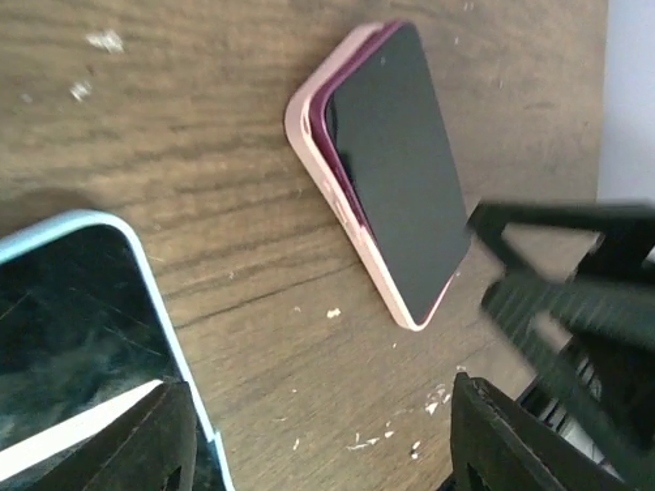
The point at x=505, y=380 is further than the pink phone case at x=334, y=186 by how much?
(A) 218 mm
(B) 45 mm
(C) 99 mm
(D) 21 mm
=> A
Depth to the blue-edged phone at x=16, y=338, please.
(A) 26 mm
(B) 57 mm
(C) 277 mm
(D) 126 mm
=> D
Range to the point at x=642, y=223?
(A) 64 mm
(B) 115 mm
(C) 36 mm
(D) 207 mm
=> D
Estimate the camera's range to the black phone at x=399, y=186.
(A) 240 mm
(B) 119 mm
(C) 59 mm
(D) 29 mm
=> A
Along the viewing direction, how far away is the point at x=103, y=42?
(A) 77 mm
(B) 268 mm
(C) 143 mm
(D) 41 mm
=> C
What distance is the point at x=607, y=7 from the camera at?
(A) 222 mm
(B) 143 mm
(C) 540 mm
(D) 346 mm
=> C
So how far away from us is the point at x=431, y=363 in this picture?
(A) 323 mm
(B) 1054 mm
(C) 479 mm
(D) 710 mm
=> A
